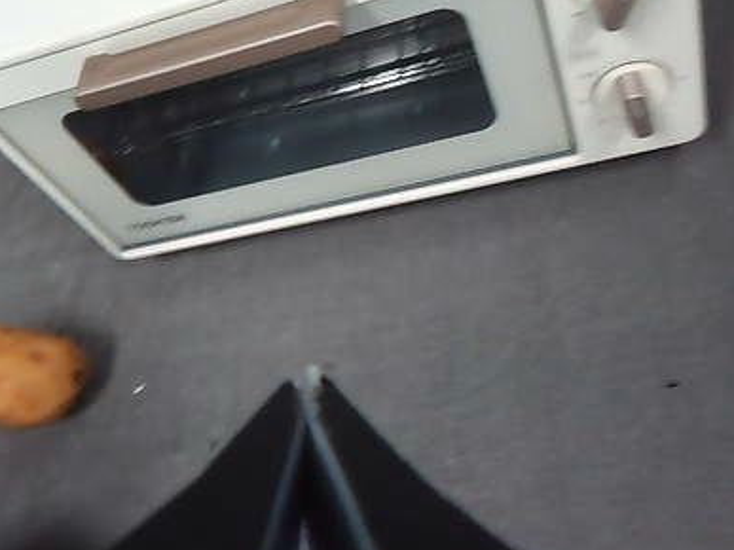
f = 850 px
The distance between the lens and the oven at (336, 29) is 35.7 cm.
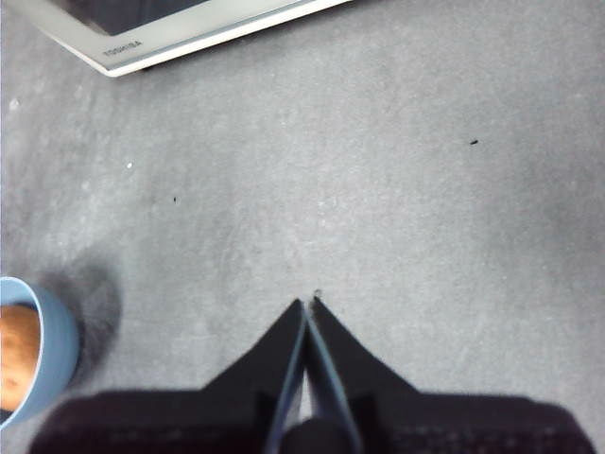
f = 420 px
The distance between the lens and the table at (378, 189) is 30.0 cm.
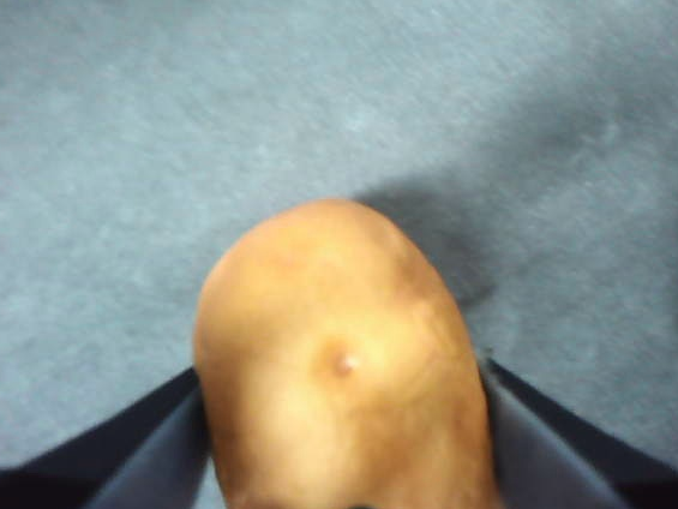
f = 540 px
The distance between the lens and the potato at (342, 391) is 8.9 cm.
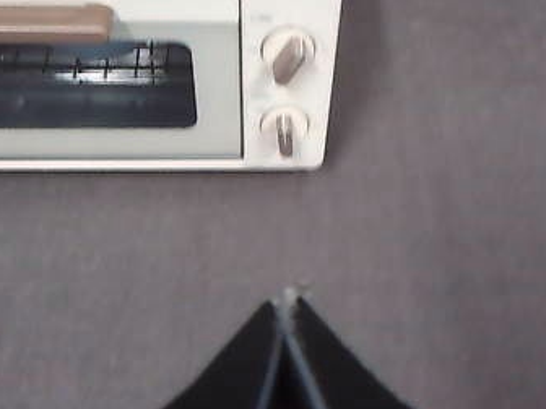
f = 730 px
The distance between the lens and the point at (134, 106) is 55.4 cm.
